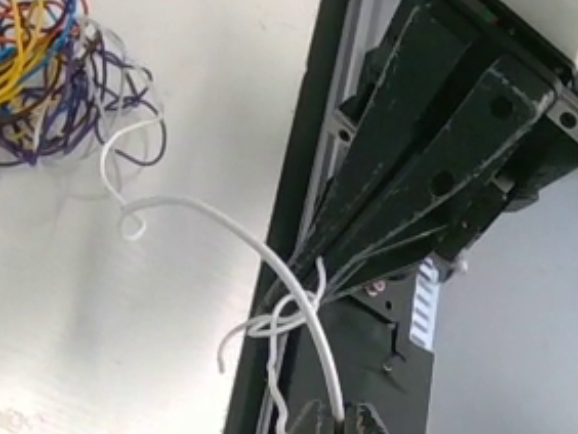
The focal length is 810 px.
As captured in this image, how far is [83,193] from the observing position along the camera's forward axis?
40.0 cm

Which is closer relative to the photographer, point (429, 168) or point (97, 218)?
point (429, 168)

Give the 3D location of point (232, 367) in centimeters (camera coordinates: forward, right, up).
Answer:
(43.9, -3.1, -8.3)

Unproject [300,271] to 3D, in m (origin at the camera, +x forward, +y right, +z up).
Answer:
(0.289, 0.004, -0.020)

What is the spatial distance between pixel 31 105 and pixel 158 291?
107 millimetres

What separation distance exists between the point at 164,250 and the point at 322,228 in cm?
16.0

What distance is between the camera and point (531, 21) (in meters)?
0.264

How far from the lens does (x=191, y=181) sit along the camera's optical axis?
453 millimetres

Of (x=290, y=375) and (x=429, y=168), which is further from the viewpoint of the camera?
(x=290, y=375)

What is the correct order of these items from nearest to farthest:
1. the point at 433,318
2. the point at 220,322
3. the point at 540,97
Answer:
1. the point at 540,97
2. the point at 220,322
3. the point at 433,318

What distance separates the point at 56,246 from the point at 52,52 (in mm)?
87

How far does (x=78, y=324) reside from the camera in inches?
14.94

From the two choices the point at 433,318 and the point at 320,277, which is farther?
the point at 433,318

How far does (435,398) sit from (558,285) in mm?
243

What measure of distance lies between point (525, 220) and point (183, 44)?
0.378m

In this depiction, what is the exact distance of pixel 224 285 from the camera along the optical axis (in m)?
0.451

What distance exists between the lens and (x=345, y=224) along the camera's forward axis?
0.942 feet

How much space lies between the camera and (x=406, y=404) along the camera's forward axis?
52.8 cm

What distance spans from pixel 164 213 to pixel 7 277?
9.8 cm

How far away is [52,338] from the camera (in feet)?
1.205

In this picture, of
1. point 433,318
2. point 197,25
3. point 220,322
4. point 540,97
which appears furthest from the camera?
point 433,318

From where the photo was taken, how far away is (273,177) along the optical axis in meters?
0.502

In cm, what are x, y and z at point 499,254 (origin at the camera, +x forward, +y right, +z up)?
(67.0, 17.7, -3.2)
